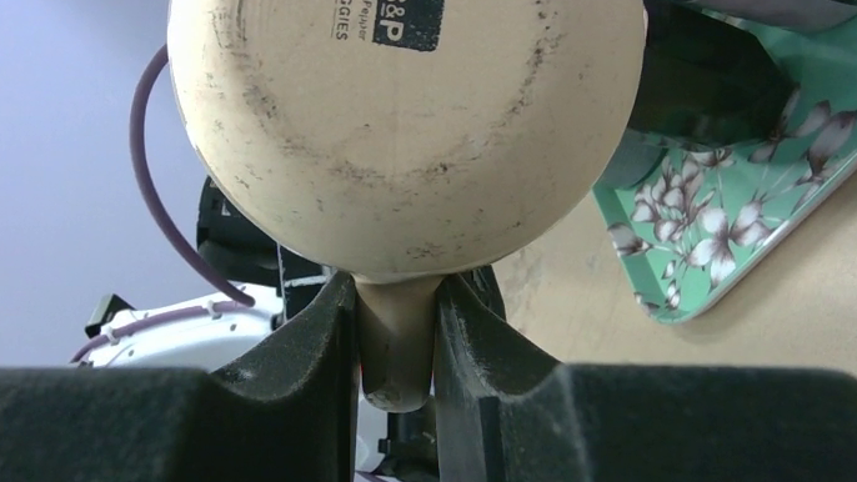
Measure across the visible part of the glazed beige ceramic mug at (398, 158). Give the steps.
Real size ≈ 7.2 cm
Edge pixels: (201, 158), (607, 158)
Size in the image = 607 - 201 = 406 px
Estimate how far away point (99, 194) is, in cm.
77.1
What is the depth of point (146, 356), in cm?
38.7
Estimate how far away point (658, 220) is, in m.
0.416
